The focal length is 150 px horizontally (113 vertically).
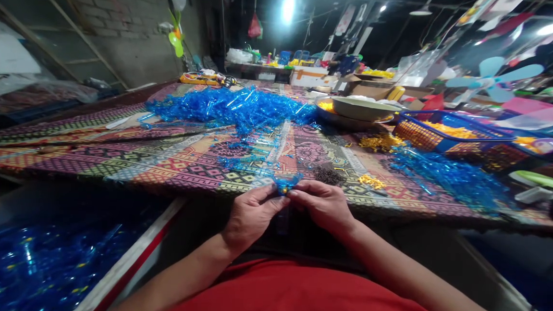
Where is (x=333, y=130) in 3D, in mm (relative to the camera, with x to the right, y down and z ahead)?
(250, -148, 690)

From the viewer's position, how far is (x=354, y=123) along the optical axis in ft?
2.324

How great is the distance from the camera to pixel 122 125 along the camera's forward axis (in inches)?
18.66

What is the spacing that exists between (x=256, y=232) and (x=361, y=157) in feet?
1.561

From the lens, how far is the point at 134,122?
1.635ft

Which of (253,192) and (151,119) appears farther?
(151,119)

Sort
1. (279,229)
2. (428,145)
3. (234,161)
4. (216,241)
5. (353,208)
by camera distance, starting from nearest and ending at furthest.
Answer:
1. (216,241)
2. (279,229)
3. (353,208)
4. (234,161)
5. (428,145)

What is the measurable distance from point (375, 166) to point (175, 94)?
1.076 metres

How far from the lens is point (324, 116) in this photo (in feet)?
2.307

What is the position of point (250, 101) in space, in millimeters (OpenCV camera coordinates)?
(-116, -323, 656)

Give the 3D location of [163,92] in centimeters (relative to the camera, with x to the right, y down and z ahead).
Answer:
(-64.3, -47.7, 78.0)

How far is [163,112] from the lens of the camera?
56.4 centimetres

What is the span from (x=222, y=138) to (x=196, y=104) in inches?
11.03

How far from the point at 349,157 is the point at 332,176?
0.157 metres

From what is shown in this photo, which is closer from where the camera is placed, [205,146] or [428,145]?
[205,146]

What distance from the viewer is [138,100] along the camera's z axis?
645mm

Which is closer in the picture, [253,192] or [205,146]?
[253,192]

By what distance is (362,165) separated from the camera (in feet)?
1.675

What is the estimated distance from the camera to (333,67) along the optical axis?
1051 millimetres

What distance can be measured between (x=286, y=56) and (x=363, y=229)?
3307mm

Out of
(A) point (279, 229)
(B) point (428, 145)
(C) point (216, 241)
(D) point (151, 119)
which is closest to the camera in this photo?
(C) point (216, 241)

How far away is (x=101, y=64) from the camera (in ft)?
4.760

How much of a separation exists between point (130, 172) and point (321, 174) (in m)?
0.482
